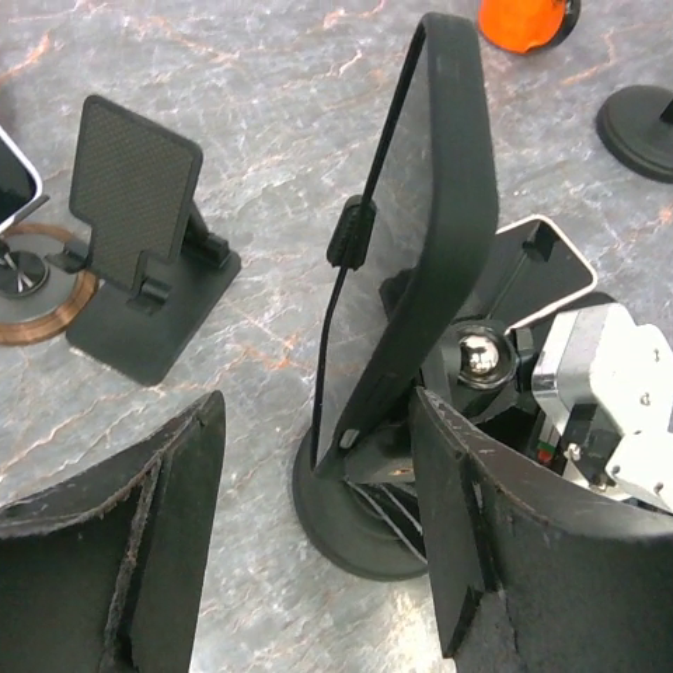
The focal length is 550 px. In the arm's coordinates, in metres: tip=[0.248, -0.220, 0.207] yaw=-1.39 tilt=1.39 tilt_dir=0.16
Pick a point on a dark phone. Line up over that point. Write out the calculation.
Dark phone: at (428, 240)
Spot straight below the gripper: (277, 532)
Offset right in the image: about 0.012 m
Offset up in the image: about 0.006 m
Image right, in the arm's axes = (cos(yaw), sin(yaw)) = (cos(-1.39), sin(-1.39)) = (0.180, -0.984)
Image up, in the arm's axes = (-sin(yaw), cos(yaw)) = (0.984, 0.180)
Move = offset right * image right + offset up * image up = 0.012 * (0.180, -0.984) + 0.006 * (0.984, 0.180) = (0.008, -0.011) m
Goal = tip + move = (0.248, -0.220) + (0.008, -0.011) = (0.256, -0.231) m
Length of the move = sqrt(0.008^2 + (-0.011)^2) = 0.014 m
Lined up before moving (within 0.02 m)? 0.014 < 0.02, so yes
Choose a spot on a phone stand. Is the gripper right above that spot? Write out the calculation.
Phone stand: at (351, 526)
Spot straight below the gripper: (277, 532)
Offset right in the image: about 0.042 m
Offset up in the image: about 0.002 m
Image right, in the arm's axes = (cos(yaw), sin(yaw)) = (cos(-1.39), sin(-1.39)) = (0.180, -0.984)
Image up, in the arm's axes = (-sin(yaw), cos(yaw)) = (0.984, 0.180)
Move = offset right * image right + offset up * image up = 0.042 * (0.180, -0.984) + 0.002 * (0.984, 0.180) = (0.010, -0.041) m
Goal = tip + move = (0.248, -0.220) + (0.010, -0.041) = (0.258, -0.261) m
Length of the move = sqrt(0.010^2 + (-0.041)^2) = 0.042 m
Lined up (within 0.02 m)? 0.042 >= 0.02, so no
